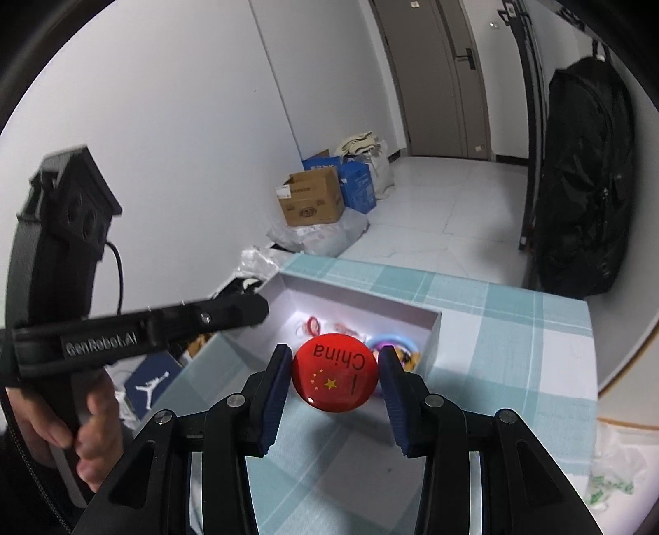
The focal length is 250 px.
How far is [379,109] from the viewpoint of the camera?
180.4cm

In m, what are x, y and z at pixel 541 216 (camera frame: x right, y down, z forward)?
(0.410, -0.138, 0.370)

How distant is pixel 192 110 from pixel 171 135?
141 mm

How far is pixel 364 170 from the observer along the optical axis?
50.16 inches

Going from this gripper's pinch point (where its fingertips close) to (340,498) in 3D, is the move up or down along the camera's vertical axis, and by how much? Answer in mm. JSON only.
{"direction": "down", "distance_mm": 120}

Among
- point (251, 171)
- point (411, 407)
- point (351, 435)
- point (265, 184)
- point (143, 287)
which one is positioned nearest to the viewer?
point (411, 407)

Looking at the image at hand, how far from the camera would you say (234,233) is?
1050mm

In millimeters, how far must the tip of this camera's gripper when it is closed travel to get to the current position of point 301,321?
170

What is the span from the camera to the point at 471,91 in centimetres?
143.4

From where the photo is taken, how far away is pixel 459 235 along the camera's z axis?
105.8cm

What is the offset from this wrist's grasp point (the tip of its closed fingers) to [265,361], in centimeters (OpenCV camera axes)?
(-5.6, 2.3, 5.8)

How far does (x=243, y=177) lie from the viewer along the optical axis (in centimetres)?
100.8

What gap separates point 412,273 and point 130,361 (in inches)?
40.29

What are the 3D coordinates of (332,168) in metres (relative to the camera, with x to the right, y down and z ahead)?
(-0.015, -0.544, 1.096)

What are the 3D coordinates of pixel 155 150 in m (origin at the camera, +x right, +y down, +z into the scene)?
(-0.656, -0.494, 0.651)

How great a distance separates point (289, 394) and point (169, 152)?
960 mm

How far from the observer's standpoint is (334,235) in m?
1.097

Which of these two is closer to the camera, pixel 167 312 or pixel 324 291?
pixel 167 312

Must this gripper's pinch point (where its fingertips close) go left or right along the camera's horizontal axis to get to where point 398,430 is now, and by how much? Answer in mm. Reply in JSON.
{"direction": "right", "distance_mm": 20}

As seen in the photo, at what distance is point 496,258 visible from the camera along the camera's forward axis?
0.881 meters

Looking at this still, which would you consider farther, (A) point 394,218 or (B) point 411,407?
(A) point 394,218

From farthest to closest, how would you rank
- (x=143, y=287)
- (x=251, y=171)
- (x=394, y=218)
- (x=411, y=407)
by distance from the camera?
(x=394, y=218)
(x=251, y=171)
(x=143, y=287)
(x=411, y=407)

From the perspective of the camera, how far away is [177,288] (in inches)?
34.73

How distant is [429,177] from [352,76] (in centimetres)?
97.6

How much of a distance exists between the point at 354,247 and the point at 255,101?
2.841 ft

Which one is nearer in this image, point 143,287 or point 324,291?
point 324,291

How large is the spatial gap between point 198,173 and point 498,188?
171.0 centimetres
